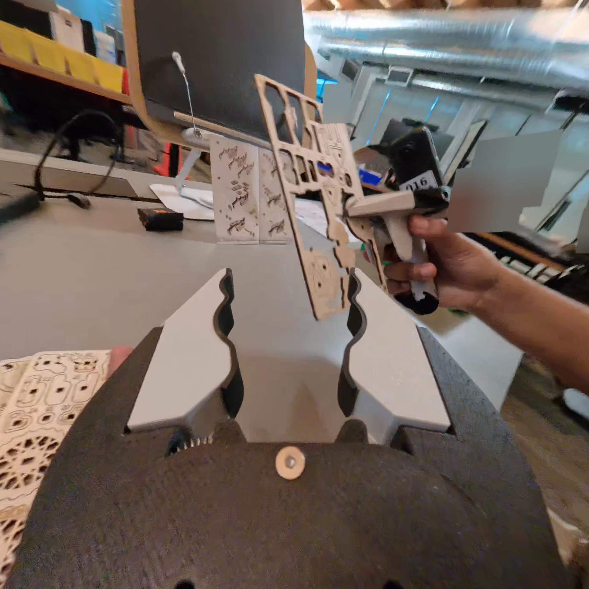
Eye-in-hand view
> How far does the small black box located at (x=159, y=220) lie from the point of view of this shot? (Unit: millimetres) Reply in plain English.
Along the camera's viewing axis, the small black box located at (x=159, y=220) is 372 mm out.
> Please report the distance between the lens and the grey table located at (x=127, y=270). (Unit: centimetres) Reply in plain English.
Along the camera's viewing axis, the grey table located at (x=127, y=270) is 28.6 cm out.
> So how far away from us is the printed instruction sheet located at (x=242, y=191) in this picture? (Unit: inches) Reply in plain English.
The printed instruction sheet located at (x=242, y=191) has a depth from the camera of 16.7 in.
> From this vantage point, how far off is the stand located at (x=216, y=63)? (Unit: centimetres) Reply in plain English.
Measured from the camera, the stand located at (x=216, y=63) is 37.1 cm away.
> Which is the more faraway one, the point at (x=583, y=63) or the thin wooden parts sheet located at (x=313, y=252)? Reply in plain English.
Of the point at (x=583, y=63) and the thin wooden parts sheet located at (x=313, y=252), the one with the larger depth is the point at (x=583, y=63).
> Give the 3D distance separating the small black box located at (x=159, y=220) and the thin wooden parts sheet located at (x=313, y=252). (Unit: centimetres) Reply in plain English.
Measured point to point, the small black box located at (x=159, y=220) and the thin wooden parts sheet located at (x=313, y=252) are 31.3 cm apart.
